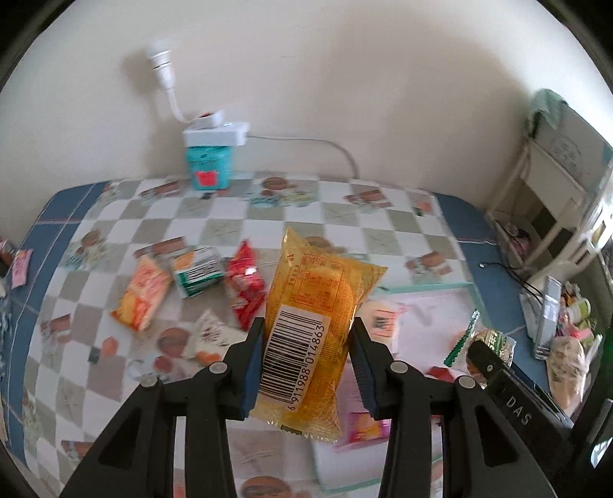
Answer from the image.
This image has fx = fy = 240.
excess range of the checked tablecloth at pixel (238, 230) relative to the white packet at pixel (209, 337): 12.7 cm.
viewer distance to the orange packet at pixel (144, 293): 24.2 cm.
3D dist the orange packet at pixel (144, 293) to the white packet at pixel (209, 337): 10.4 cm.
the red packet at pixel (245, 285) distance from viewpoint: 24.1 cm.
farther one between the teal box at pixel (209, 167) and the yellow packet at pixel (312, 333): The teal box.
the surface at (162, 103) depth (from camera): 31.6 cm.
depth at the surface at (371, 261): 35.9 cm.
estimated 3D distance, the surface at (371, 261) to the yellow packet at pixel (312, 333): 27.5 cm.
